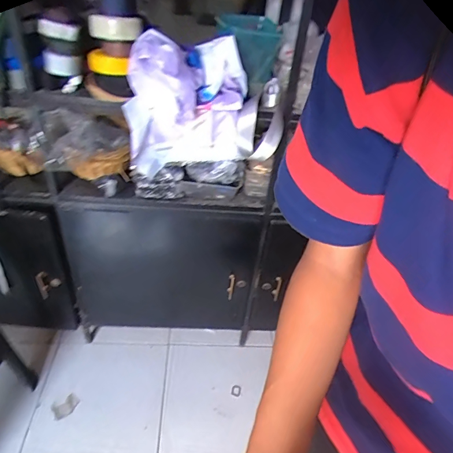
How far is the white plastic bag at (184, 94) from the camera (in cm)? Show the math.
Edge pixels: (151, 28), (151, 178)
Actual size ~ 34.6 cm
Size in pixels = 178 - 28 = 150 px
Focal length ~ 380 px
Distance = focal length * actual size / size in pixels = 380 * 34.6 / 150 = 87.7 cm
